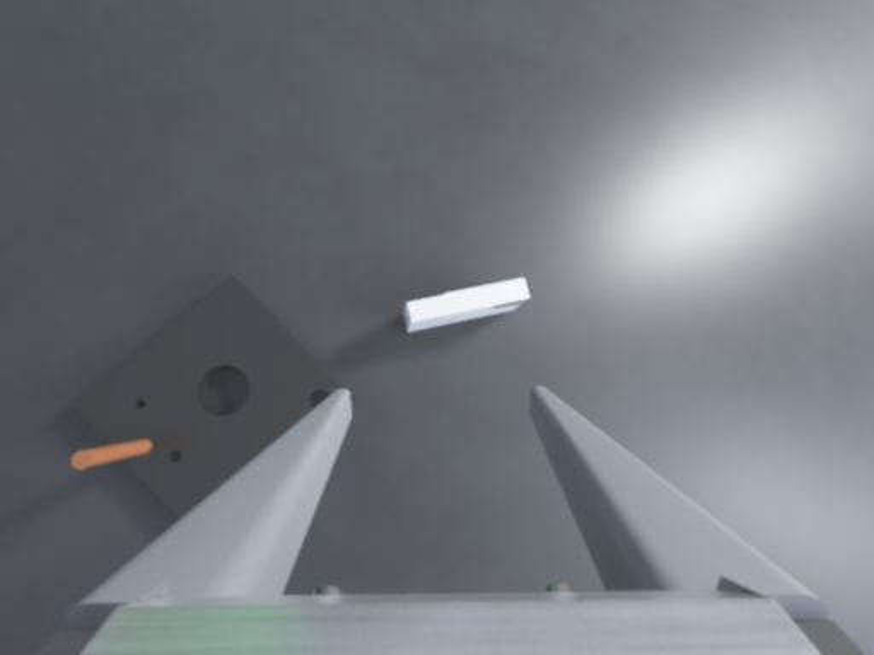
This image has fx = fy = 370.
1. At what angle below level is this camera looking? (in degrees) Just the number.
78
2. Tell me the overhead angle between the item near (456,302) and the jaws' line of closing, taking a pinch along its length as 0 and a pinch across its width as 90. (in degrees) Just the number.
12
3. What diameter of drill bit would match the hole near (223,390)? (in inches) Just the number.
1.2
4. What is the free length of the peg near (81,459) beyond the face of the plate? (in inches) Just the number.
1.7
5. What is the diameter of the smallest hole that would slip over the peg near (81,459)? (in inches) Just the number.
0.3
